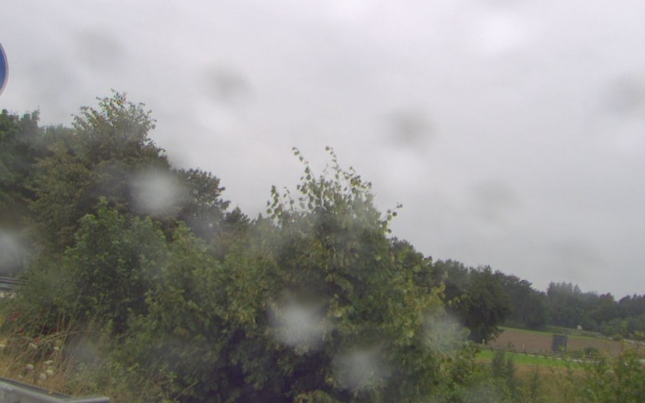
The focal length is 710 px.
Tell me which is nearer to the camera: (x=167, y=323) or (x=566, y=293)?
(x=566, y=293)

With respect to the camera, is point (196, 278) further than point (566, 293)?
Yes

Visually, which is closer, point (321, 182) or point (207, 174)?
point (321, 182)

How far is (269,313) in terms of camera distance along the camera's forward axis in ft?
26.1

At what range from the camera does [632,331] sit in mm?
5695

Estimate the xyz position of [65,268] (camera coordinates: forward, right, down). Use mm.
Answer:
(15043, -5572, 1368)

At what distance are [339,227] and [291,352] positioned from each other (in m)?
1.61

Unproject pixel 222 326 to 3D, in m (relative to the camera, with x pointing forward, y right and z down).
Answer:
(8.85, -1.28, 1.51)

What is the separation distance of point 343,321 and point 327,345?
11.1 inches

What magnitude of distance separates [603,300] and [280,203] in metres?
3.84

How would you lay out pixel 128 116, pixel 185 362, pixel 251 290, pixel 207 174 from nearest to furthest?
1. pixel 251 290
2. pixel 185 362
3. pixel 128 116
4. pixel 207 174

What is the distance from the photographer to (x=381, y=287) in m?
8.12

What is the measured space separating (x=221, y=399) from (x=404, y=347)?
8.57ft

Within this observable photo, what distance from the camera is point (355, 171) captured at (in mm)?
8431

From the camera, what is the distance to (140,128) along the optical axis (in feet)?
63.6

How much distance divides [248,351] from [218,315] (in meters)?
0.56

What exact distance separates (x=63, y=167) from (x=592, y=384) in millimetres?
16345

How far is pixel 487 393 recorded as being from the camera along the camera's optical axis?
30.8 ft

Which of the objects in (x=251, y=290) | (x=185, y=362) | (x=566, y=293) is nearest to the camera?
(x=566, y=293)

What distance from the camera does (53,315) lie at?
13.5 meters

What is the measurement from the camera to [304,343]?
22.8 feet

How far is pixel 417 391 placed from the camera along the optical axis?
7218 mm

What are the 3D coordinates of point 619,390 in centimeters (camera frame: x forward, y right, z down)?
(546, 226, 139)
